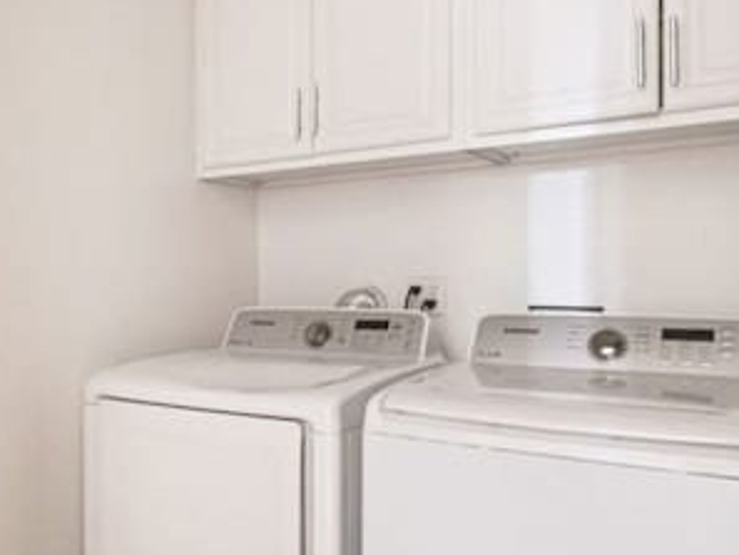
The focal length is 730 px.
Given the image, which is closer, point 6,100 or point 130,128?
point 6,100

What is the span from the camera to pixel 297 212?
2399mm

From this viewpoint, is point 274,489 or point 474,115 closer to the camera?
point 274,489

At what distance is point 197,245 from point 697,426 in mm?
1474

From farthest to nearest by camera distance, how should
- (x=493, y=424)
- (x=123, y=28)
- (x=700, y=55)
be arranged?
(x=123, y=28) > (x=700, y=55) > (x=493, y=424)

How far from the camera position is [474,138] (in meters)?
1.79

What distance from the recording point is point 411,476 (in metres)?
1.36

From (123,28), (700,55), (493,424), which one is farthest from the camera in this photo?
(123,28)

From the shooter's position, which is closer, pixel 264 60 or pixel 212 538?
pixel 212 538

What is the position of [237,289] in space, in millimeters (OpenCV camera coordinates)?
(-446, 42, 2387)

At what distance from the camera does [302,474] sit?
1.42 m

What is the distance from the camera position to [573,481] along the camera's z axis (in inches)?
48.9

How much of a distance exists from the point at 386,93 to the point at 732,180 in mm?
833

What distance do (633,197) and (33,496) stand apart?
166cm

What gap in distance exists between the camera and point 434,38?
6.02 ft

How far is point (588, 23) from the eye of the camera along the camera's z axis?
5.50 feet

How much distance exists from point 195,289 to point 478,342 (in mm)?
874

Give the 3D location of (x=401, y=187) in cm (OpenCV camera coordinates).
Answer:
(8, -27, 224)

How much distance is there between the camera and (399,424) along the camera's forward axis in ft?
4.56

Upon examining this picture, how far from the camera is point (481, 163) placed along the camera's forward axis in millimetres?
2094

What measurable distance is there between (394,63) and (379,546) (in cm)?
115

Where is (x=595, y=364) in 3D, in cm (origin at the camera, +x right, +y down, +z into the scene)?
(49, 19, 173)

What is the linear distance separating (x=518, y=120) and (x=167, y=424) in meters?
1.05
